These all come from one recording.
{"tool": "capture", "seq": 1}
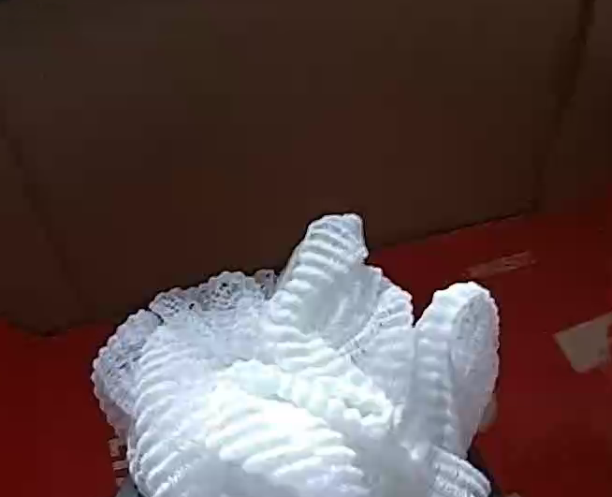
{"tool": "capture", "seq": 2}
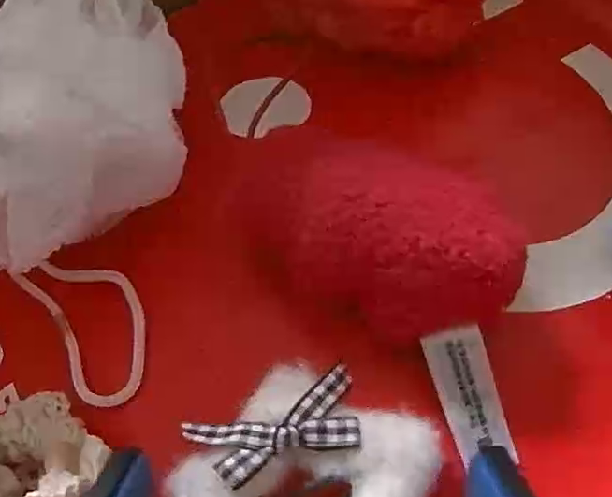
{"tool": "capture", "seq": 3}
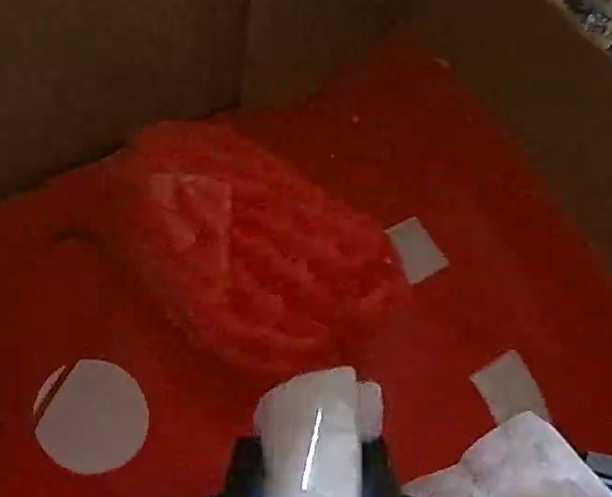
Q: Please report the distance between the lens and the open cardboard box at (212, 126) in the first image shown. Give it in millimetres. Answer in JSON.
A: {"value_mm": 183}
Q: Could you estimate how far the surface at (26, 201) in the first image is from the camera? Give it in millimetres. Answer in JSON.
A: {"value_mm": 175}
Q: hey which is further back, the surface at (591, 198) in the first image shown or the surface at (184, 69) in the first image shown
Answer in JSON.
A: {"value": "surface at (591, 198) in the first image shown"}
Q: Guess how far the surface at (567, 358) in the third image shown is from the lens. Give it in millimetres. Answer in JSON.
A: {"value_mm": 170}
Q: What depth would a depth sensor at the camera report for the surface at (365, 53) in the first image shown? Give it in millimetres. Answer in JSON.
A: {"value_mm": 181}
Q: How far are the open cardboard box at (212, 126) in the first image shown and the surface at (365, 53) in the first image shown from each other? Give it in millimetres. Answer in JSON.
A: {"value_mm": 55}
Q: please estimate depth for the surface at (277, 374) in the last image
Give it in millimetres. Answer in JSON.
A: {"value_mm": 127}
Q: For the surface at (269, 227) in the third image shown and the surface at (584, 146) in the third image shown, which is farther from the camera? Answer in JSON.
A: {"value": "surface at (584, 146) in the third image shown"}
